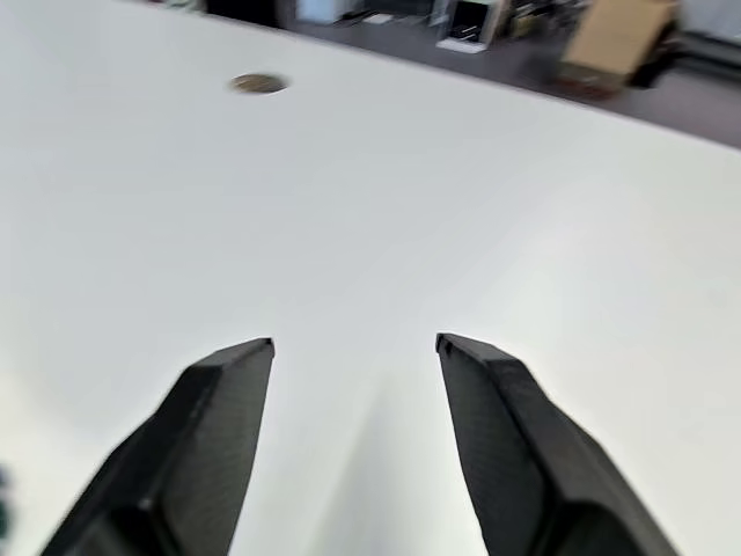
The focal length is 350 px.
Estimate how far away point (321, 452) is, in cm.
13.1
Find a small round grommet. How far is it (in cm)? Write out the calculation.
Position in the image: (256, 82)
Opposite edges: (229, 83), (286, 83)
Apparent size = 286 - 229 = 57 px
Physical size ~ 5.4 cm
Distance = focal length * physical size / apparent size = 350 * 5.4 / 57 = 33.2 cm
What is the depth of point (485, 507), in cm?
7.2
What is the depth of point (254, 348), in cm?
9.1
